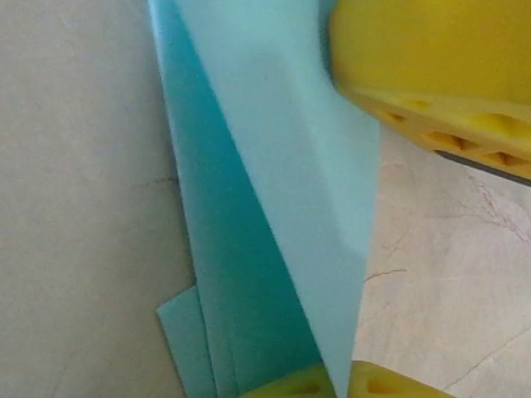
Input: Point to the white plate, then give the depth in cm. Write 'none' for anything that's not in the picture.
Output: none
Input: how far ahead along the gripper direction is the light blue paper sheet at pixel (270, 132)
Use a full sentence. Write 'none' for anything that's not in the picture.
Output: The approach-axis offset between the TCP and the light blue paper sheet at pixel (270, 132) is 1.6 cm.
